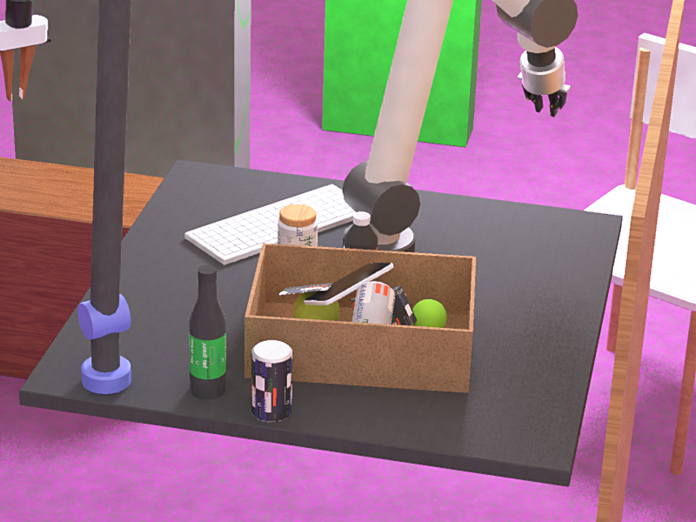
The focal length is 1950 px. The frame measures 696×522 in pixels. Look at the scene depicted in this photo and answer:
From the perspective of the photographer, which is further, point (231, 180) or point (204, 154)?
point (204, 154)

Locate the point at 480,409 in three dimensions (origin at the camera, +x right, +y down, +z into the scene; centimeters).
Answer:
(22.1, 24.7, 324.3)

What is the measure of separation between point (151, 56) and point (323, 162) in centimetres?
109.5

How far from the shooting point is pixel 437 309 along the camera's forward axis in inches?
134.20

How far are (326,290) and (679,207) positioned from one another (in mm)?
1512

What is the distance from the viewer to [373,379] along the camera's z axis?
3288 millimetres

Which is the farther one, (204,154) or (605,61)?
(605,61)

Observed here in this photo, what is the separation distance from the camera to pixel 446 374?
3.272 m

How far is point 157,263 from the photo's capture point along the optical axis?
3645 mm

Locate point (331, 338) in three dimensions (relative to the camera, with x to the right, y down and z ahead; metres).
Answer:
(-0.028, 0.130, 3.255)

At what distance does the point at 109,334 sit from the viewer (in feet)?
10.528

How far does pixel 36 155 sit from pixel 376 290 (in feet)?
6.415

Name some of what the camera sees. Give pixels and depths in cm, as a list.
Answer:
- keyboard (263,225): 375.2 cm
- bottle (207,339): 318.8 cm

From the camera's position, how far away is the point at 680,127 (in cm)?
456.5

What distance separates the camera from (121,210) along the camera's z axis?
3.081 m

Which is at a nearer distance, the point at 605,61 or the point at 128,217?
the point at 128,217

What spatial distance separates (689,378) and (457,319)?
102.9 centimetres

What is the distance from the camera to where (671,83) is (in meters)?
3.443
